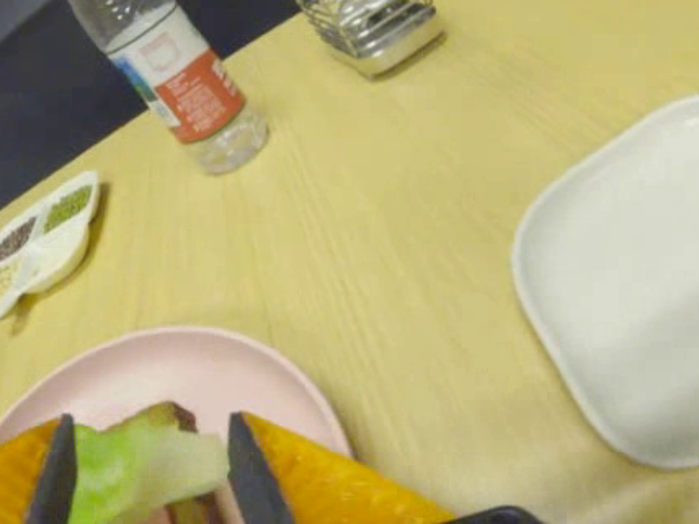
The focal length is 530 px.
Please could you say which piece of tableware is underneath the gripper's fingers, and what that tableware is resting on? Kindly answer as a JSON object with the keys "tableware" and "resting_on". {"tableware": "pink plate", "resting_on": "wooden table"}
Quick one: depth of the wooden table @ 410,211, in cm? Looks like 27.3cm.
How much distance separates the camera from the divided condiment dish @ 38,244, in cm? About 40.9cm from the camera.
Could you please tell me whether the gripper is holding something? Yes, it is.
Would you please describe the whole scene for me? A gripper with orange fingers holds a pale green, leafy piece of food above a pink plate that has some brownish food on it. The plate sits on a light wooden table, with an empty white dish to the right and a small divided dish of seasonings to the left. A clear plastic bottle with a red and white label and a shiny metal object stand towards the far side of the table.
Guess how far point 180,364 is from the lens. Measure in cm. That's 23.9cm.
